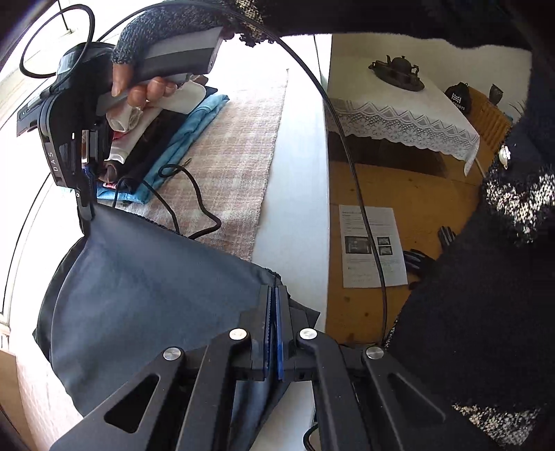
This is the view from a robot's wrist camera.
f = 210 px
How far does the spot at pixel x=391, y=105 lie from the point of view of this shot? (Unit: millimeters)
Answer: The camera is 580mm from the spot at pixel x=391, y=105.
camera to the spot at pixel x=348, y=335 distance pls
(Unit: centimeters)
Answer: I'd say 54.3cm.
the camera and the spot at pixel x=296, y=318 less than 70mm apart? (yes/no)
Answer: no
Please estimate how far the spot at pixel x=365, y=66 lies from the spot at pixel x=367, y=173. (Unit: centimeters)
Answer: 60.9cm or so.
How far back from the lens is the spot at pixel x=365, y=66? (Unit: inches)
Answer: Approximately 30.0in.
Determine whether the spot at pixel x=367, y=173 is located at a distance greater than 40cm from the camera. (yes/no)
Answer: yes
